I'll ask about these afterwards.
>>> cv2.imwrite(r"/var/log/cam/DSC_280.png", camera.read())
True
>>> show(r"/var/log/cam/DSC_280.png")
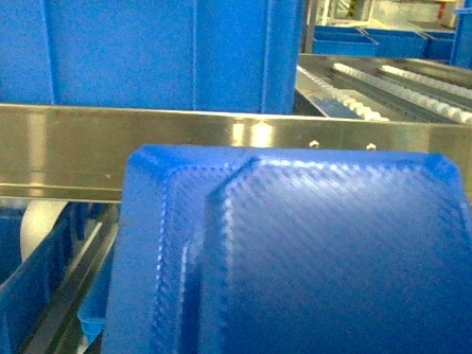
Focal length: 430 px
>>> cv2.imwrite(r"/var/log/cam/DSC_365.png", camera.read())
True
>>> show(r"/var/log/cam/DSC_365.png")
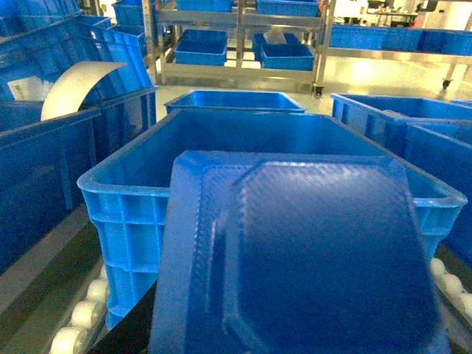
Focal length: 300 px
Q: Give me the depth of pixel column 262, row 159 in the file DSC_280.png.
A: 6.5 centimetres
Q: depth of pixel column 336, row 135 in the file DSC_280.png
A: 41.4 centimetres
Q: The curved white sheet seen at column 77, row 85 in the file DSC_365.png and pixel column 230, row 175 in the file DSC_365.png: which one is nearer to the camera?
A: pixel column 230, row 175 in the file DSC_365.png
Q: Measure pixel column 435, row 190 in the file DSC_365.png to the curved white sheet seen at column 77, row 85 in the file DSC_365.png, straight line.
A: 57.5 centimetres
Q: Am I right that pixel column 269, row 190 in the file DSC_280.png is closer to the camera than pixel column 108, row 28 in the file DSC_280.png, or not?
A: yes
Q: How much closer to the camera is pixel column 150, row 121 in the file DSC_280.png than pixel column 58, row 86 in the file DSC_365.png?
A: 15.2 centimetres
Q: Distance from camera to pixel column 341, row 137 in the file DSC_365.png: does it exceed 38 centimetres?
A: yes
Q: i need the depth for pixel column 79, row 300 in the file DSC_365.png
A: 35.9 centimetres
